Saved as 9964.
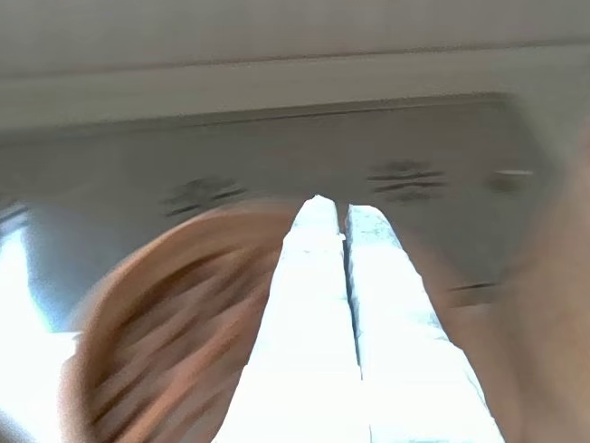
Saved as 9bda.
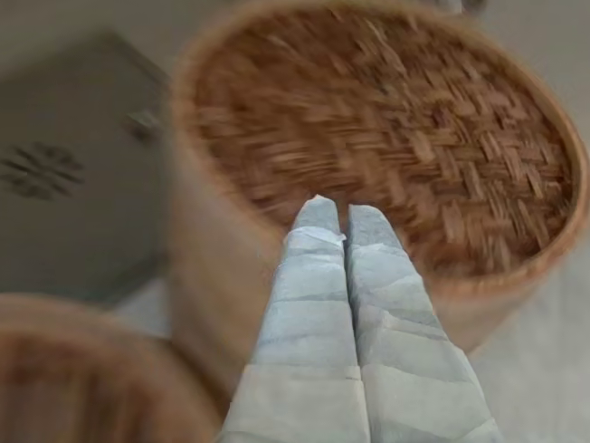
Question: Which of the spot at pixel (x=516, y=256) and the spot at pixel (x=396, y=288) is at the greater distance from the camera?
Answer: The spot at pixel (x=516, y=256)

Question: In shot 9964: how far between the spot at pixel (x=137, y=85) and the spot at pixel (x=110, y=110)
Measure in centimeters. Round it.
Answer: 5 cm

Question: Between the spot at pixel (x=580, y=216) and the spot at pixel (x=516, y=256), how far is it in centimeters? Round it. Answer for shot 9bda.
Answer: 4 cm

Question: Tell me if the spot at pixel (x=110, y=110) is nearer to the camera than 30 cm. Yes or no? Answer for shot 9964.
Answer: No

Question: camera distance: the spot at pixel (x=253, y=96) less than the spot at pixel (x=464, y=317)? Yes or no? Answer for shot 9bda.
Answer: No

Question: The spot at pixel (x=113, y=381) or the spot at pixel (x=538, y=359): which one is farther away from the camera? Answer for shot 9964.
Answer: The spot at pixel (x=538, y=359)

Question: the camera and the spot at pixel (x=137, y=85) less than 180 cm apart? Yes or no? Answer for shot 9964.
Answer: Yes

